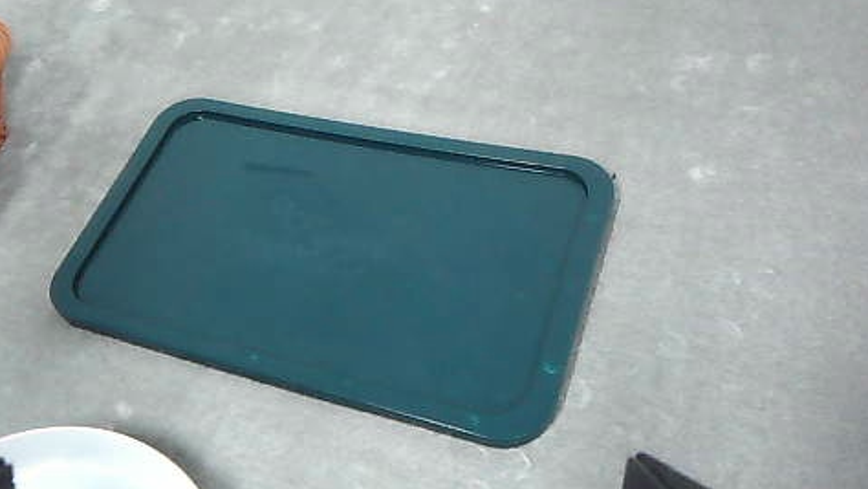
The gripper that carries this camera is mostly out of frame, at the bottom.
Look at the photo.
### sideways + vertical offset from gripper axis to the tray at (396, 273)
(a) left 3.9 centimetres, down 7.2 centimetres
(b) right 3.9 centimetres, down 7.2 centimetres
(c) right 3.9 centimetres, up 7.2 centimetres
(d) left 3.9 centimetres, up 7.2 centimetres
(b)

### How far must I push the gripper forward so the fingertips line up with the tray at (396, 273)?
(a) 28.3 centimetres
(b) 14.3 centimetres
(a)

